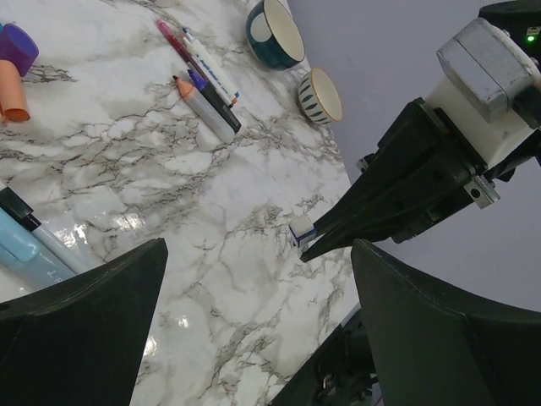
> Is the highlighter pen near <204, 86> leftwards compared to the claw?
Yes.
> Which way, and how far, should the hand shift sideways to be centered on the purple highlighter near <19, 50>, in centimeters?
Left by 18.0 centimeters.
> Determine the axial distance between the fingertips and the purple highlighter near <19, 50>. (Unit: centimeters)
16.3 centimeters.
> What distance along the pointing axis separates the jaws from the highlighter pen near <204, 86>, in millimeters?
302 millimeters.
